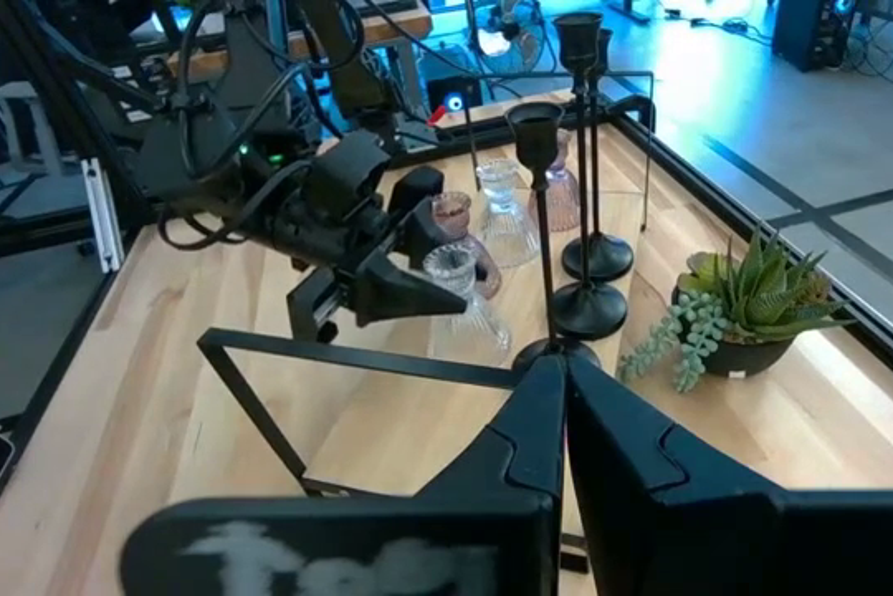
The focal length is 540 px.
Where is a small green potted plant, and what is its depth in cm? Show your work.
Location: (749, 300)
Opposite edges: (641, 341), (827, 279)
Size in pixels = √((827 − 641)² + (341 − 279)²) = 196 px
Actual size ≈ 14.8 cm
Distance = focal length × actual size / size in pixels = 540 × 14.8 / 196 = 40.8 cm
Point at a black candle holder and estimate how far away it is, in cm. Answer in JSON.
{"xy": [533, 118], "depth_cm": 36.9}
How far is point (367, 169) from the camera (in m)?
0.36
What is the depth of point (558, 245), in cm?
55.4
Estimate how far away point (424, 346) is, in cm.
45.5
